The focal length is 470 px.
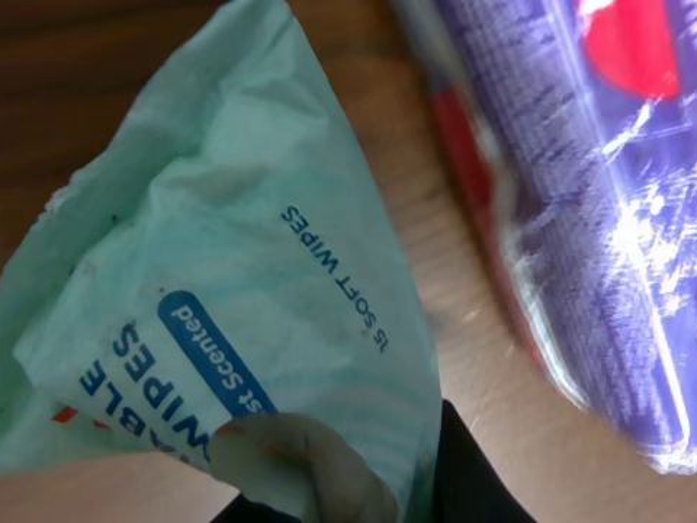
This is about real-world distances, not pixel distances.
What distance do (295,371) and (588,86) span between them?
7.7 centimetres

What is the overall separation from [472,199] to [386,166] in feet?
0.08

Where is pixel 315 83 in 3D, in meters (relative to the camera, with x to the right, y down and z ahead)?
(-0.006, -0.032, 0.085)

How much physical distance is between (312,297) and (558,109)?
0.06 m

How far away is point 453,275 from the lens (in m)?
0.12

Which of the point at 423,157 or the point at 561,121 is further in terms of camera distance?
the point at 423,157

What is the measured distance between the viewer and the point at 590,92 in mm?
90

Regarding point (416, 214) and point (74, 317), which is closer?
point (74, 317)

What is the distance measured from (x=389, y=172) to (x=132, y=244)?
61 mm

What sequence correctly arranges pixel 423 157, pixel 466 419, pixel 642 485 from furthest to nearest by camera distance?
pixel 642 485 > pixel 466 419 > pixel 423 157

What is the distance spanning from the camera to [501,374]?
0.14 metres

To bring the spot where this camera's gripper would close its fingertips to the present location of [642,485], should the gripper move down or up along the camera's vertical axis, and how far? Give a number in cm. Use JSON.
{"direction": "down", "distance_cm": 4.7}

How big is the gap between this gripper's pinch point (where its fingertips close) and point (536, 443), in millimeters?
80

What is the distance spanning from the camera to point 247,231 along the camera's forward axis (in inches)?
3.00

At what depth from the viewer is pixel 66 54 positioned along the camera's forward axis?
93mm

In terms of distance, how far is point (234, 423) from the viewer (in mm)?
70

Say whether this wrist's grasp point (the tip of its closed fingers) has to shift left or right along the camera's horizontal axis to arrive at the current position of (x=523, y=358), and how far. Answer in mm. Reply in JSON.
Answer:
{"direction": "right", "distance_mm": 48}

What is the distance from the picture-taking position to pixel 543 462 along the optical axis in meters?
0.15

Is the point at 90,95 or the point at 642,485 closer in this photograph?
the point at 90,95

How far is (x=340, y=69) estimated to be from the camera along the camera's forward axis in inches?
4.13

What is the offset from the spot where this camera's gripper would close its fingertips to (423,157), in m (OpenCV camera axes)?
(0.014, -0.059, 0.019)

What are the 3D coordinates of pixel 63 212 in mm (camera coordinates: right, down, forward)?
(-48, -8, 82)

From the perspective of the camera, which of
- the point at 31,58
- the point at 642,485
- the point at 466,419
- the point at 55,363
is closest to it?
the point at 55,363

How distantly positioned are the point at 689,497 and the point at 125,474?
19.6cm

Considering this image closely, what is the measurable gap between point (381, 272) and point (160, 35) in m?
0.07

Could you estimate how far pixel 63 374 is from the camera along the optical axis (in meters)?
0.07

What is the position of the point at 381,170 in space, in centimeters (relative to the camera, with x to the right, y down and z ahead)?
(0.8, -2.2, 11.3)
